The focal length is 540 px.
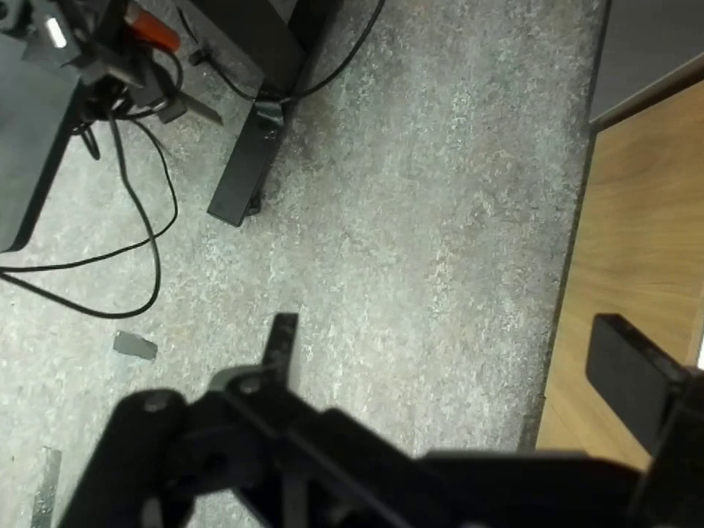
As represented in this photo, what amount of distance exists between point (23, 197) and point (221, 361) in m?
0.807

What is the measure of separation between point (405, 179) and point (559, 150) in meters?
0.284

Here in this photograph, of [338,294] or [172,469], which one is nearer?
[172,469]

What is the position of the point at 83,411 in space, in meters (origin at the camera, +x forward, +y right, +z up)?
(1.161, -0.589, -0.324)

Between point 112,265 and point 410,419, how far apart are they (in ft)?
2.282

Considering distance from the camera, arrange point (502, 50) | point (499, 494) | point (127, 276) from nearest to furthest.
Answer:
1. point (499, 494)
2. point (502, 50)
3. point (127, 276)

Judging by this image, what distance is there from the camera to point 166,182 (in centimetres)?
108.1

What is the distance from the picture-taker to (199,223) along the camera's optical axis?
1091 mm

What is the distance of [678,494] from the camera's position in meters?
0.078

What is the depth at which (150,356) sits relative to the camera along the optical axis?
113.2 centimetres

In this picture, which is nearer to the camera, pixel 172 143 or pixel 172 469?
pixel 172 469

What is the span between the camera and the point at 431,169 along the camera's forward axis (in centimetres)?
103.2

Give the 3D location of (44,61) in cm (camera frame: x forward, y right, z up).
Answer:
(33.9, -19.7, 13.0)

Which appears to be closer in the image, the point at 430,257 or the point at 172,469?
the point at 172,469

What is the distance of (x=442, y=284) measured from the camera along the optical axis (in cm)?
104.7

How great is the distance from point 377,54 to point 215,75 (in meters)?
0.319

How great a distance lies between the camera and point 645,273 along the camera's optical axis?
72.8 cm

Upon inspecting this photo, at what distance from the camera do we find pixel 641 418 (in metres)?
0.134

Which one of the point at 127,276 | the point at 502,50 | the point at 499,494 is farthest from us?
the point at 127,276

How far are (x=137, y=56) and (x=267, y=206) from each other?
2.294 ft

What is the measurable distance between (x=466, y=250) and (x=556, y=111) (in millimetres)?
298

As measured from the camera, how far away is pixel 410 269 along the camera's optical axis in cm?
105.2

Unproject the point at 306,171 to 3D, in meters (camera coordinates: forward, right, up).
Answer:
(1.060, -0.091, 0.182)
